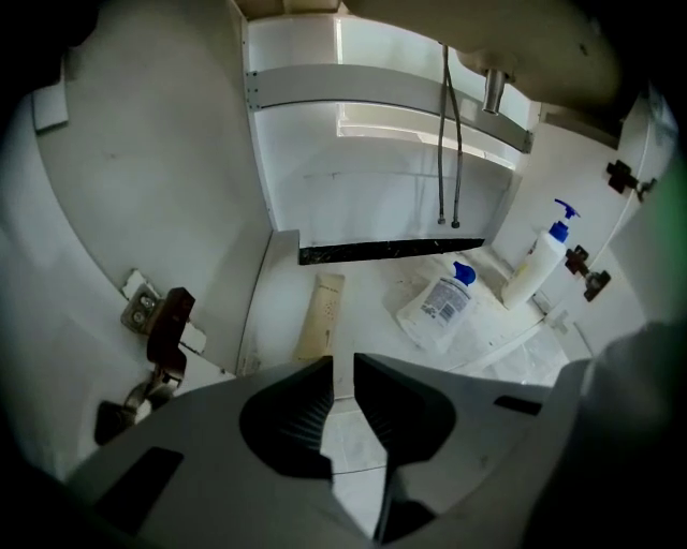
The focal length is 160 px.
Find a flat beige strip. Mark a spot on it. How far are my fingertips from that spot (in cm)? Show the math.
Where the fingertips would meet: at (354, 351), depth ≈ 11.0 cm
Flat beige strip: at (320, 314), depth ≈ 22.4 cm
Forward = object depth − fingertip depth = 22.4 − 11.0 = 11.4 cm
Right of the fingertips ≈ -4.0 cm
Down from the fingertips ≈ 0.1 cm
Distance = √(forward² + right² + down²) = √(11.4² + (-4.0)² + 0.1²) = 12.1 cm
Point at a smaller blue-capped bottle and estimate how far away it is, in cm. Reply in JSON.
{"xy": [439, 306], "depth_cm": 18.4}
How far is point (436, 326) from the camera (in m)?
0.17
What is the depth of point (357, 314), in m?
0.23
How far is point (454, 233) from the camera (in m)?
0.59
